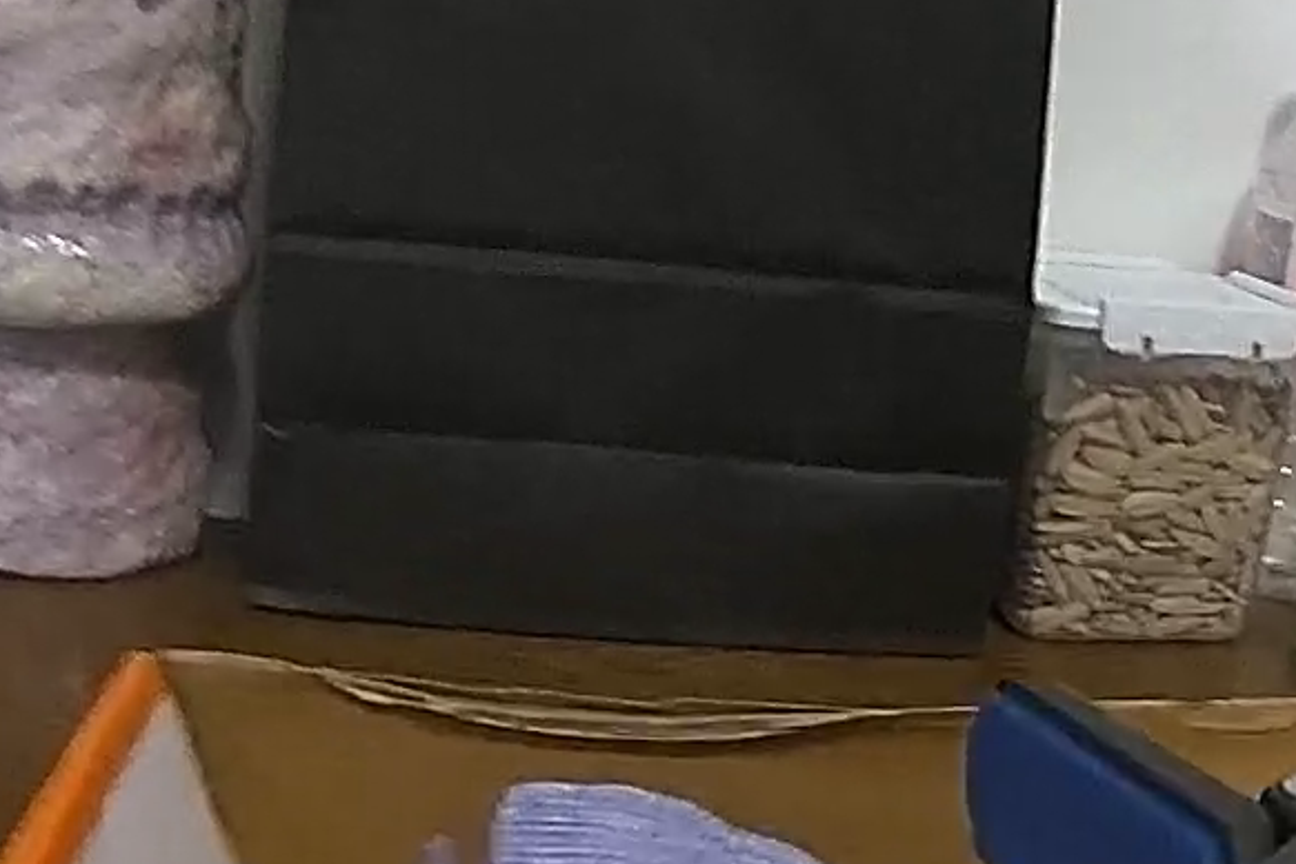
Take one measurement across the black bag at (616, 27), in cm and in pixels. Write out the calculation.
True span: about 24.8 cm
Edge pixels: (292, 4), (1046, 58)
Span in the image = sqrt((1046 - 292)^2 + (58 - 4)^2) = 756 px
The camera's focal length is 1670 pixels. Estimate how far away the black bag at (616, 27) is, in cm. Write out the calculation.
Distance from the camera = focal length * true span / span in the image = 1670 * 24.8 / 756 = 54.8 cm
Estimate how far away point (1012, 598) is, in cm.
56.6
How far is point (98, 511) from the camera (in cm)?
57.2
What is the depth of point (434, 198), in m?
0.544
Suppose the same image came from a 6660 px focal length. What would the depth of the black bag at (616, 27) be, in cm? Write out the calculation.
Distance from the camera = focal length * true span / span in the image = 6660 * 24.8 / 756 = 218.5 cm
